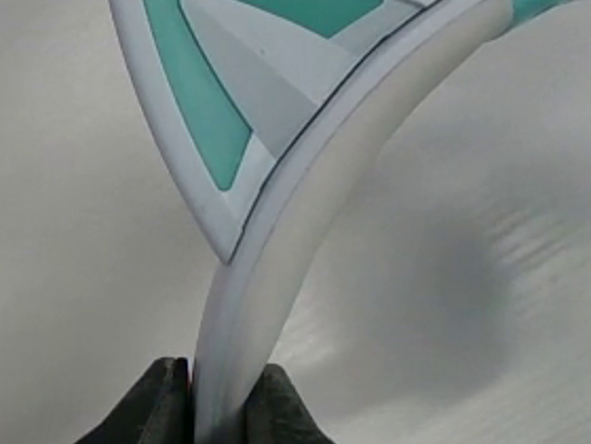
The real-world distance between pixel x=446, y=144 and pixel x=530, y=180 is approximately 3.2 centimeters.
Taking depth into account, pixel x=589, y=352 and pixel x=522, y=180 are 6.6 centimeters apart.
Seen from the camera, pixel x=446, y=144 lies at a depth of 25.8 centimeters.
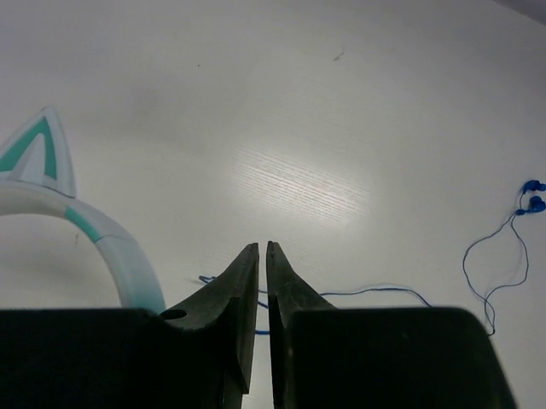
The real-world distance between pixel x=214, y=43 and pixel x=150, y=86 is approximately 9.6 centimeters.
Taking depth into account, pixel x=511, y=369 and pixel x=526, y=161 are 29.0 centimeters apart.
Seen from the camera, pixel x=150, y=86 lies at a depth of 39.1 centimeters.
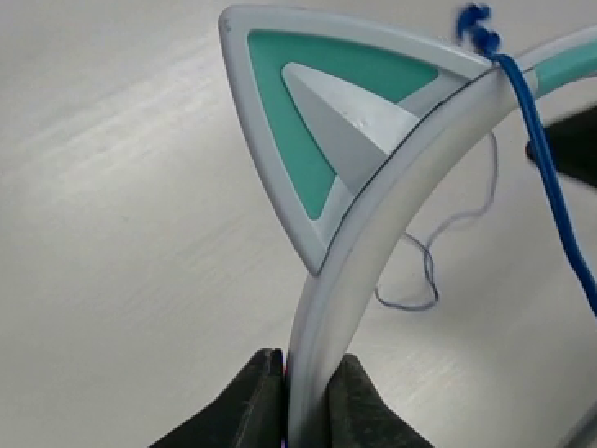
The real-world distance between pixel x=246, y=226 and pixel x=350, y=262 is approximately 29.4 centimeters.
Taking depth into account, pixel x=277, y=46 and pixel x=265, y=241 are 29.5 centimeters apart.
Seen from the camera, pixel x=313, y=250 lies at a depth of 12.3 centimeters.
